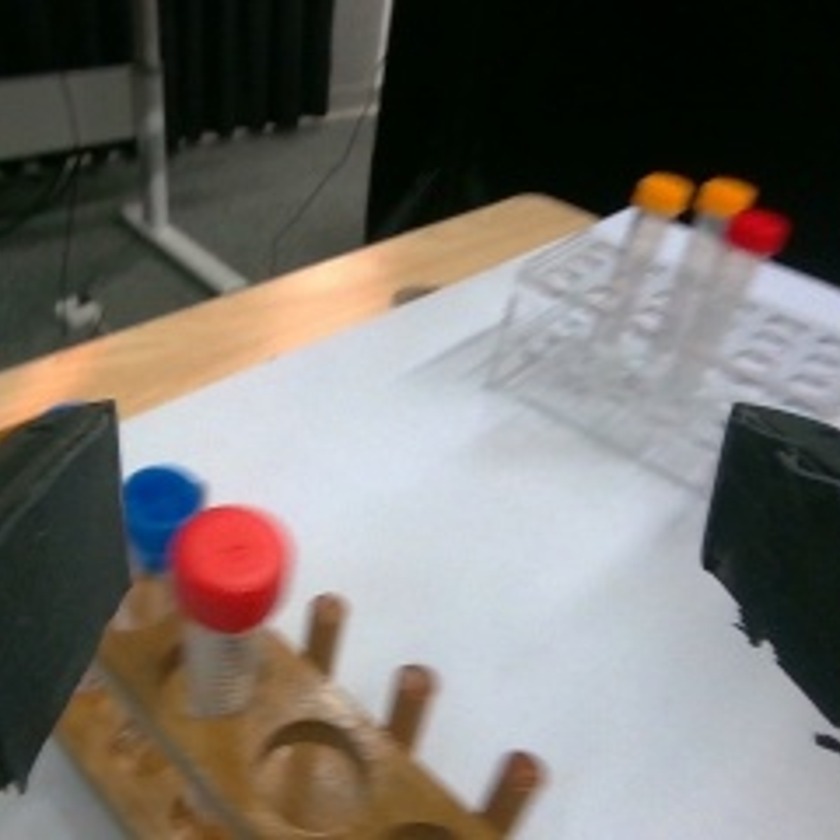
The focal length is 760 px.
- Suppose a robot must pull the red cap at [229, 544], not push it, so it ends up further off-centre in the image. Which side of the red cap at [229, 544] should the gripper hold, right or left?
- left
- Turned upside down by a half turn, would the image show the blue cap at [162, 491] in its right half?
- yes
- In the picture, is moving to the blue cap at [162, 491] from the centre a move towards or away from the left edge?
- towards
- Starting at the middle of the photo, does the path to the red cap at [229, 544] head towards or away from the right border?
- away from
